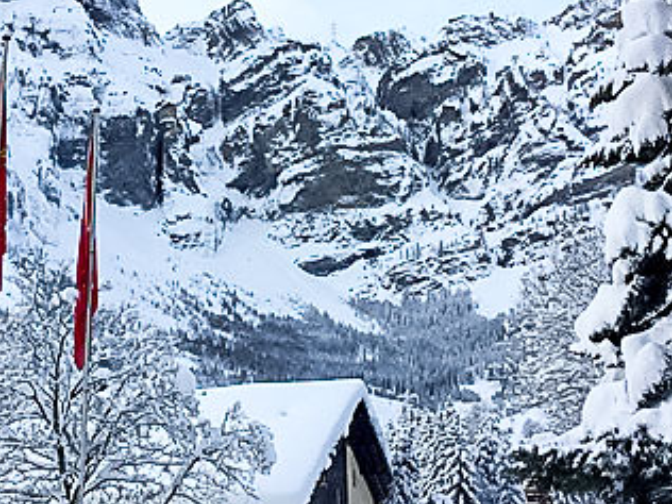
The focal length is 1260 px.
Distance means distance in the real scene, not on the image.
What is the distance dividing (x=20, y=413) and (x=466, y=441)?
45065 mm

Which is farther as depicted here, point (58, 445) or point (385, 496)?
point (385, 496)

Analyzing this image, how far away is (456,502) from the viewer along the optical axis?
64470mm

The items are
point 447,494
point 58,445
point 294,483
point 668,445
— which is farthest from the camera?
point 447,494

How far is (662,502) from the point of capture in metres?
16.5

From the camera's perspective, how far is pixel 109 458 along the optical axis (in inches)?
1170

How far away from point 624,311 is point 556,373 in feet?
119

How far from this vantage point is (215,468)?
100 feet

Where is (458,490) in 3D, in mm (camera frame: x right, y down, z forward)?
(6113, 12073, 65063)

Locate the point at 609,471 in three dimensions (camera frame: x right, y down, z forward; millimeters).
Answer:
(3437, 2773, 16432)

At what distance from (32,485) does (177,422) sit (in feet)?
12.4

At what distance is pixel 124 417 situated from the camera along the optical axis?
2994 cm

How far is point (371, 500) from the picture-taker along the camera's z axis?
47.9 m

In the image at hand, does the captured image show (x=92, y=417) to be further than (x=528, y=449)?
Yes

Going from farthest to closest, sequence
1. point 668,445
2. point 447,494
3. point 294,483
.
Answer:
1. point 447,494
2. point 294,483
3. point 668,445

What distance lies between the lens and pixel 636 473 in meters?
16.3

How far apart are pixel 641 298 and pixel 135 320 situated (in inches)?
729

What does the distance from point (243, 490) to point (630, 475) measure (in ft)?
52.3

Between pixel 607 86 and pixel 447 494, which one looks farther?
pixel 447 494

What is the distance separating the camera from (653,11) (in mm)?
16736

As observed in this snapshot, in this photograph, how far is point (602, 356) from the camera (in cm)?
1751

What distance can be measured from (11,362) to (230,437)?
5.54m

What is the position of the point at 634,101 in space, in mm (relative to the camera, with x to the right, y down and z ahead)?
(3847, -1963, 16642)
